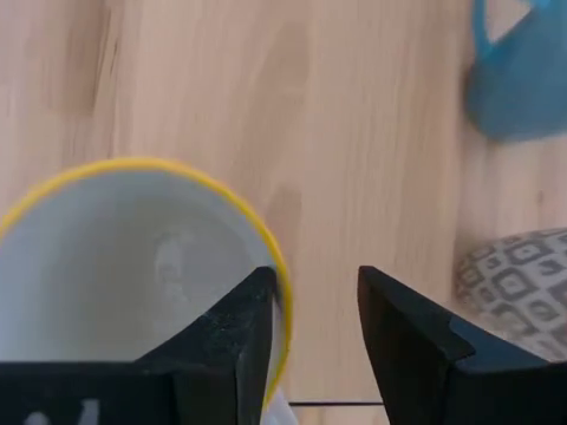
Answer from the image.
Looking at this photo, is the grey-patterned mug at (552, 289) farther from the camera than the surface at (297, 145)? -> no
How much further from the lens than the surface at (39, 291) is the surface at (30, 151)? -> 5.2in
Is the surface at (434, 230) more than 6in from where the picture was taken? -> yes
